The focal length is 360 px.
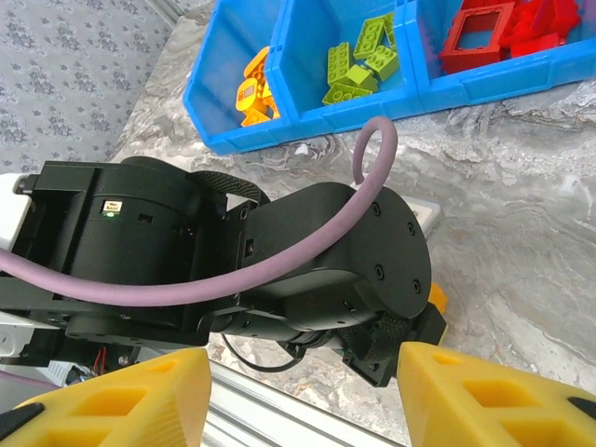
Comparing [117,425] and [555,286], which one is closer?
[117,425]

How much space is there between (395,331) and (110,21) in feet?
3.095

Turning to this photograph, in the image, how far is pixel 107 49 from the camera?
830mm

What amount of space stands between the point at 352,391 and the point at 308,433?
6.0 centimetres

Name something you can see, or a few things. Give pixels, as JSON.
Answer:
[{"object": "purple cable", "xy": [373, 158]}]

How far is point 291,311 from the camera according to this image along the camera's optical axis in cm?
16.7

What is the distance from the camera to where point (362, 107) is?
399 mm

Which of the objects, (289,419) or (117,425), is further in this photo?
(289,419)

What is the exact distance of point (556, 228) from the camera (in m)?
0.303

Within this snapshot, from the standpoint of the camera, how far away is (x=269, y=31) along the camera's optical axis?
0.591 m

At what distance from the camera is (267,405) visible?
378 millimetres

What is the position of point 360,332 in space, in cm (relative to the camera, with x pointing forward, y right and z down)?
(23.6, 4.0, 7.1)

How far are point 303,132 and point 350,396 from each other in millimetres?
306

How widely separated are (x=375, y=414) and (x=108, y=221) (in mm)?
283

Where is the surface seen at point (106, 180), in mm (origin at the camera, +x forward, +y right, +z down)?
(153, -82, -19)

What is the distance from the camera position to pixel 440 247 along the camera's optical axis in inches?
13.70

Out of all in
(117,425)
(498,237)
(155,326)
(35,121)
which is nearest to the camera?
(117,425)

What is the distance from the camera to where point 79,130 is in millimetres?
798
